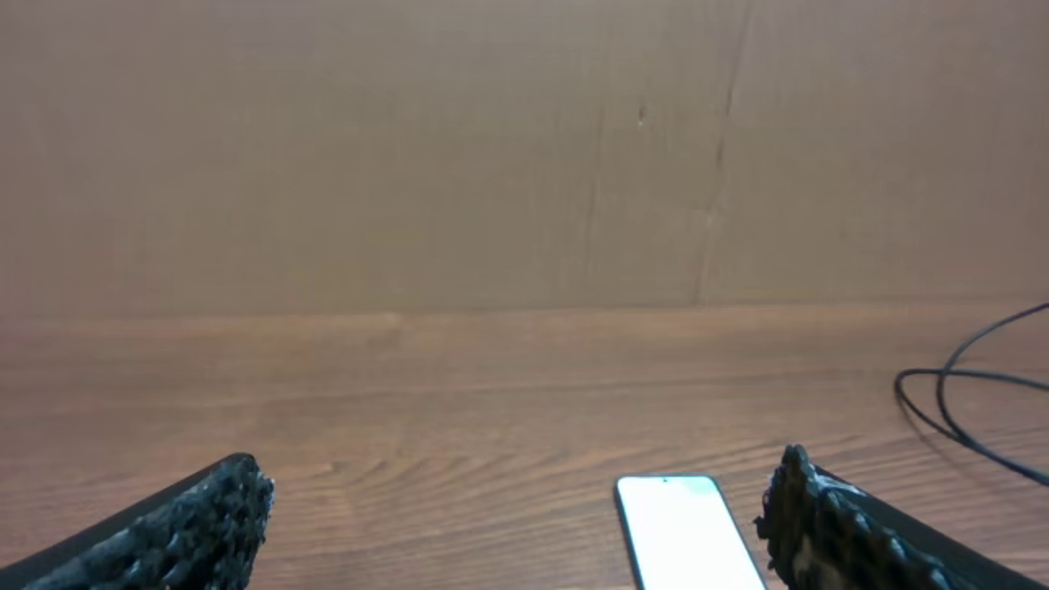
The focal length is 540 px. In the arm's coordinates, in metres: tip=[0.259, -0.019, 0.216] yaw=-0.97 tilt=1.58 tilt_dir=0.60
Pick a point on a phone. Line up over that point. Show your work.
Phone: at (690, 554)
Going straight down, the gripper lands: below the image
Error right in the image ~ 0.117 m
Error up in the image ~ 0.162 m
Image right, in the arm's axes = (cos(yaw), sin(yaw)) = (cos(-0.97), sin(-0.97)) = (0.565, -0.825)
Image up, in the arm's axes = (-sin(yaw), cos(yaw)) = (0.825, 0.565)
Move = error right * image right + error up * image up = 0.117 * (0.565, -0.825) + 0.162 * (0.825, 0.565) = (0.200, -0.005) m
New position = tip + move = (0.259, -0.019) + (0.200, -0.005) = (0.459, -0.024) m
Distance to move = sqrt(0.200**2 + (-0.005)**2) = 0.200 m
Lined up before moving (within 0.02 m)? 0.200 >= 0.02, so no
